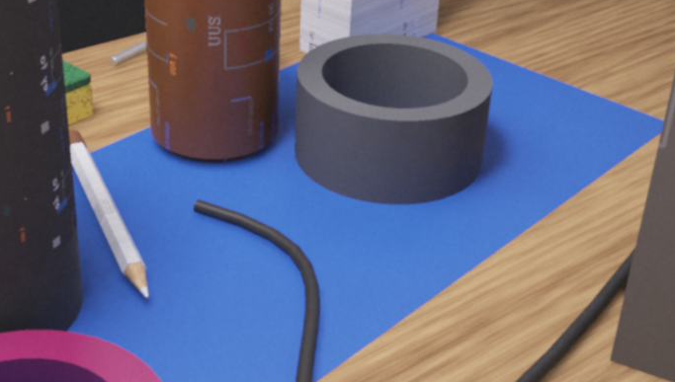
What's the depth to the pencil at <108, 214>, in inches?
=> 20.7 inches.
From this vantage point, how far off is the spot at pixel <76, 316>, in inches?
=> 18.7 inches.
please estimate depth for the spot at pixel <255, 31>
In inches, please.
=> 21.7 inches.
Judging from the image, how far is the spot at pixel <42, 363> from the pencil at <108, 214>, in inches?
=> 4.7 inches.
